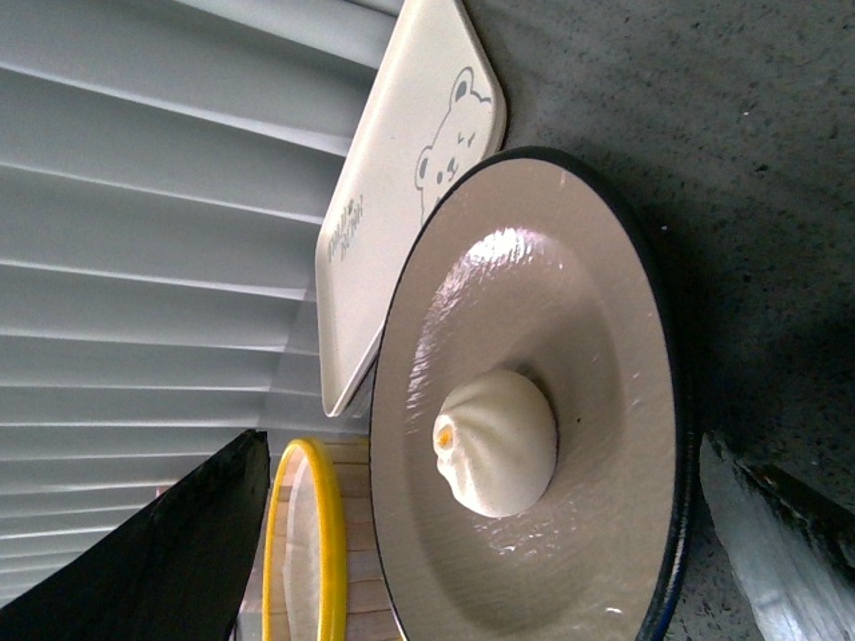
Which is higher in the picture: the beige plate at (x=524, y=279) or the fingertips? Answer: The beige plate at (x=524, y=279) is higher in the picture.
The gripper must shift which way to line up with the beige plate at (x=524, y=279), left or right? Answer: The beige plate at (x=524, y=279) is positioned to the gripper's right.
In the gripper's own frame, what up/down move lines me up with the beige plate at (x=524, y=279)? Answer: In the end effector's frame, the vertical correction needed to align with the beige plate at (x=524, y=279) is 1.1 inches down.
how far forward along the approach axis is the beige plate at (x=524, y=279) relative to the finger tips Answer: Depth-wise, along the approach, the beige plate at (x=524, y=279) lies in front of the fingers by 5.4 inches.
